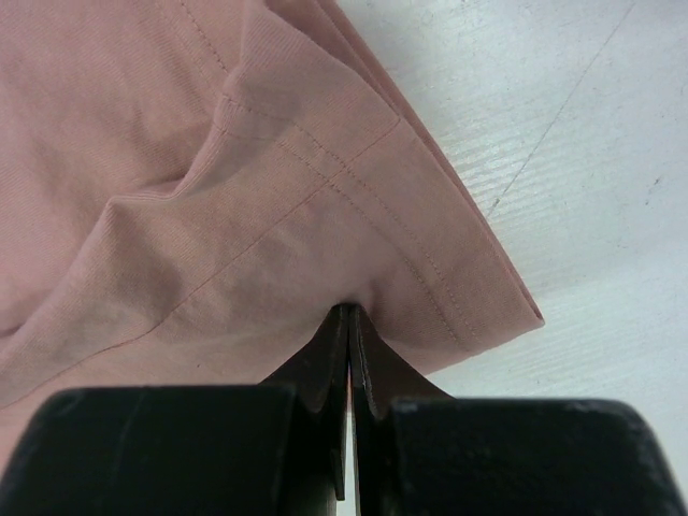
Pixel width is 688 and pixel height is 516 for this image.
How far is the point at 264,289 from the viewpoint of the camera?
0.455 ft

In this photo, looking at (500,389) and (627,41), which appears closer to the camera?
(627,41)

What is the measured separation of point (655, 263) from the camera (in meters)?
0.141

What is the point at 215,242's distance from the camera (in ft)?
0.438

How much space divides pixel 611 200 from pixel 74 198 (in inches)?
6.57

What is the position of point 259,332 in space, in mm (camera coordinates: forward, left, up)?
(148, 33, -24)

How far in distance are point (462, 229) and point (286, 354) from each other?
0.251ft

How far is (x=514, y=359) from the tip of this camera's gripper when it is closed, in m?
0.066

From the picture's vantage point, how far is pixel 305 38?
0.347 ft

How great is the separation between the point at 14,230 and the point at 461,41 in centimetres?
14.7

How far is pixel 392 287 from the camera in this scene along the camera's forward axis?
0.141m

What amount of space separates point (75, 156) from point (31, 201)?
0.072 ft

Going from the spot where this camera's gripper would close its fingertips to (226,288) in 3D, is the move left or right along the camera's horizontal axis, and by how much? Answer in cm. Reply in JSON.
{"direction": "left", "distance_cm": 4.0}

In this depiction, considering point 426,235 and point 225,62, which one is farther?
point 426,235

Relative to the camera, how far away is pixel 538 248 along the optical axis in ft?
0.458

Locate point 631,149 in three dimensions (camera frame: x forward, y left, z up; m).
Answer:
(0.124, -0.083, 0.034)

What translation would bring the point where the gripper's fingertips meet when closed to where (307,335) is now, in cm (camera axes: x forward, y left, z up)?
(0.1, 1.4, -0.7)

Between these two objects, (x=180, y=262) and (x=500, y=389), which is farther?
(x=500, y=389)

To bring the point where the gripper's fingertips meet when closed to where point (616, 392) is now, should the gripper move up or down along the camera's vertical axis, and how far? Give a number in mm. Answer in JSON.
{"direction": "down", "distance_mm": 33}

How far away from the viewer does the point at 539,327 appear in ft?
0.491

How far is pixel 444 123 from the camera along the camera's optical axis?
0.122 metres

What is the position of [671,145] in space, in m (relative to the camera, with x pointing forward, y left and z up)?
(0.124, -0.094, 0.035)

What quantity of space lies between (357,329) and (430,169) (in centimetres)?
5.1

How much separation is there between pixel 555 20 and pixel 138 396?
0.128m

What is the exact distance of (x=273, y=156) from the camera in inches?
4.85
